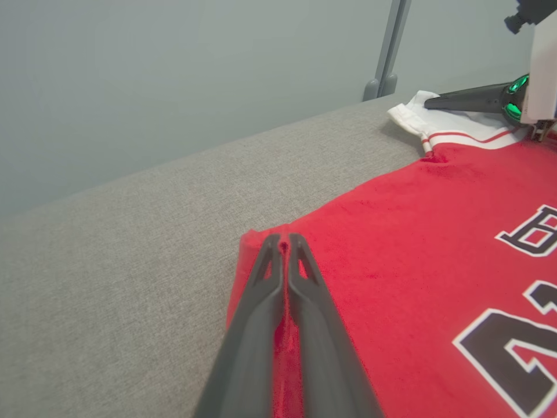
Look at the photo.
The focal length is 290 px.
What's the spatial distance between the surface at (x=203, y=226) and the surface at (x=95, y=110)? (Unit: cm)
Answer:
around 36.5 centimeters
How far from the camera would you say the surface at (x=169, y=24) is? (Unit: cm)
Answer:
around 41.8 centimeters
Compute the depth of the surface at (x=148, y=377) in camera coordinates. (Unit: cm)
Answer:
around 13.7 centimeters
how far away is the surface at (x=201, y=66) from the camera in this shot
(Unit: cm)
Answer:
around 48.1 centimeters
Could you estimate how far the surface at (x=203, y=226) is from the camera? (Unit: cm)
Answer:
around 20.5 centimeters
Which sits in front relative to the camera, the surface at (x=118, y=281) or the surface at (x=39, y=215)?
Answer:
the surface at (x=118, y=281)
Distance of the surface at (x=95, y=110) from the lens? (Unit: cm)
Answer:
around 44.2 centimeters
